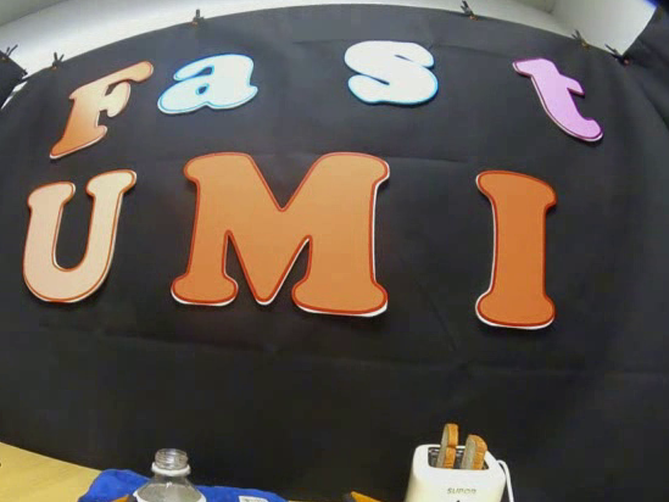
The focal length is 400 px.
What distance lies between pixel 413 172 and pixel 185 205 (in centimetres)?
43.1

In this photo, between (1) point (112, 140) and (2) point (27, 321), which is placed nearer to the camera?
(2) point (27, 321)

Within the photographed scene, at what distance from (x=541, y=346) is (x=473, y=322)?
0.14 meters

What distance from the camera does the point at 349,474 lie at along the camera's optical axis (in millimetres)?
550

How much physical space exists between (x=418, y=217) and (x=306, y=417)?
0.42 metres

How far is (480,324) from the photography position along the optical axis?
604 mm

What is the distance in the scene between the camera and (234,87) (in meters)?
0.85

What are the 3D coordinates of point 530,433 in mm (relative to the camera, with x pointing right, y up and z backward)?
(354, -311, -541)

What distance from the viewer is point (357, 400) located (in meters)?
0.58

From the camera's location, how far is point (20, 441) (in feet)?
1.79

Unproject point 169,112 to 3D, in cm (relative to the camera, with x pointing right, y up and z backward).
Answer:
(-36.2, 39.7, -84.0)

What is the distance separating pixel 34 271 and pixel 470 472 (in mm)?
940

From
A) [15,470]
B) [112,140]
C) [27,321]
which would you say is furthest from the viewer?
[112,140]

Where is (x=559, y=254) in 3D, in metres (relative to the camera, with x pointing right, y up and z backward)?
(0.409, 0.018, -0.629)

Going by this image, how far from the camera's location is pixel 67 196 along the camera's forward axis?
772 mm

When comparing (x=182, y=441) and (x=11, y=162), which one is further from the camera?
(x=11, y=162)

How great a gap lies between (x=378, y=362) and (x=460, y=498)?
279mm

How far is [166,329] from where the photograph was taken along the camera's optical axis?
625 mm

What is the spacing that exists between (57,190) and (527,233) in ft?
3.33

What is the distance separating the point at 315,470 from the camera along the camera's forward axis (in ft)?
1.81

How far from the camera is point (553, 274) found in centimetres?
61.7

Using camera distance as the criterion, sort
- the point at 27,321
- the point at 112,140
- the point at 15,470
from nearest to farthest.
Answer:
the point at 15,470
the point at 27,321
the point at 112,140
